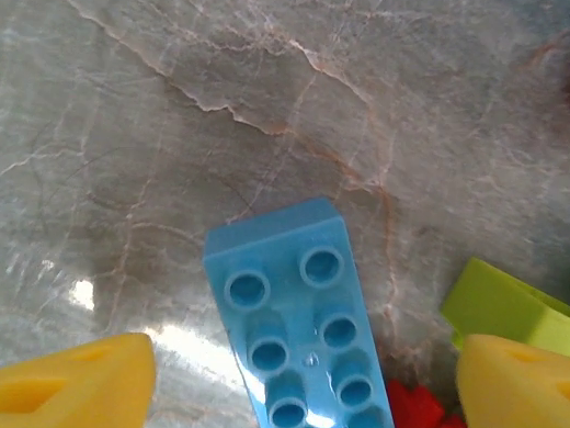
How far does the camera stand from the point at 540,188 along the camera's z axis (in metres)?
0.117

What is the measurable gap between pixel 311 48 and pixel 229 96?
0.073 ft

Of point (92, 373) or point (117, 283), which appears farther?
point (117, 283)

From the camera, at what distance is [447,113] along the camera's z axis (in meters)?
0.108

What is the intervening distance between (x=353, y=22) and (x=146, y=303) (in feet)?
0.283

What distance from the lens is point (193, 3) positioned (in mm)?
94

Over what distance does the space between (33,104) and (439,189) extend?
10.0 cm

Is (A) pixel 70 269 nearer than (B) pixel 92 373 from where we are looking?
No

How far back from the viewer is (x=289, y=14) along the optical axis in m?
0.097

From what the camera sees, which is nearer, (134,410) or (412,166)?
(134,410)

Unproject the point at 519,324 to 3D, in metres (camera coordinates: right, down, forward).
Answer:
(0.053, 0.025, 0.096)

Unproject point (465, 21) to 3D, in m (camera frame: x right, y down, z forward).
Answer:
(0.044, -0.047, 0.102)

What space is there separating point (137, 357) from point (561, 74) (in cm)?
12.3

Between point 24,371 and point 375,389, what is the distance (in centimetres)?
7.4

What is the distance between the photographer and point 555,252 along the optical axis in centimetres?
12.3

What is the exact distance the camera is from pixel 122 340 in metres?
0.087

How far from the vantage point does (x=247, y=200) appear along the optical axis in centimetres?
10.8

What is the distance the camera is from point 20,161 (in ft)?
0.326

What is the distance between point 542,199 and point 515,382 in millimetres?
67

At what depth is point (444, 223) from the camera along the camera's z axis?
0.116 meters

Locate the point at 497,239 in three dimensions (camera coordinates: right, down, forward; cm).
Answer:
(6.0, 0.7, 11.9)
